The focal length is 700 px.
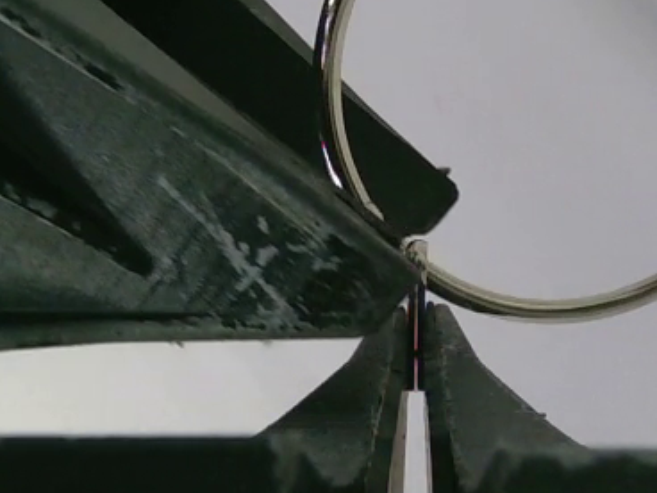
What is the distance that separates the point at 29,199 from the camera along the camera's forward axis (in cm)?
10.2

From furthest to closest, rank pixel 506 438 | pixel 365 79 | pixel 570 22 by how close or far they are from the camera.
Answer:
pixel 365 79, pixel 570 22, pixel 506 438

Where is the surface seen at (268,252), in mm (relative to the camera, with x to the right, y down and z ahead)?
(-8, 1, 97)

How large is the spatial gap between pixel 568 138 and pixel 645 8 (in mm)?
145

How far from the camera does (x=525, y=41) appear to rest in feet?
2.200

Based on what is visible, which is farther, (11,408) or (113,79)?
(11,408)

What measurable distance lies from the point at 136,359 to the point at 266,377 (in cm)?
14.8

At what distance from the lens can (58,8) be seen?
9.0 cm

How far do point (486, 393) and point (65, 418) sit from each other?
80.1 cm

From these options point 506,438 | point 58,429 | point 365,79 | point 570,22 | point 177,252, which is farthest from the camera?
point 58,429

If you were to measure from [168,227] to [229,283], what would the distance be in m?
0.011

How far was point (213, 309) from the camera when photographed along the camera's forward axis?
0.101 metres

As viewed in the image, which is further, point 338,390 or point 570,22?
point 570,22

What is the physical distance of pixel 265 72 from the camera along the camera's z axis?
0.482 feet

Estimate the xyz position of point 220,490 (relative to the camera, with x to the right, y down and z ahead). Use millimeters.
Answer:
(-5, 12, 34)

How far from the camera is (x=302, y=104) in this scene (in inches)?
5.76

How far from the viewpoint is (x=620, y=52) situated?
0.645 meters

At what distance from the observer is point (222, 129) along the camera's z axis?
93mm

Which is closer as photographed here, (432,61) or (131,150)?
(131,150)

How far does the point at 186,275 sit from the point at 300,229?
0.018 metres

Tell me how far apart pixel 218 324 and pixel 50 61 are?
0.040 meters

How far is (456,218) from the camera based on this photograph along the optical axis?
0.694m

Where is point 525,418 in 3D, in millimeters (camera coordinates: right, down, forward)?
(24, 21, 84)
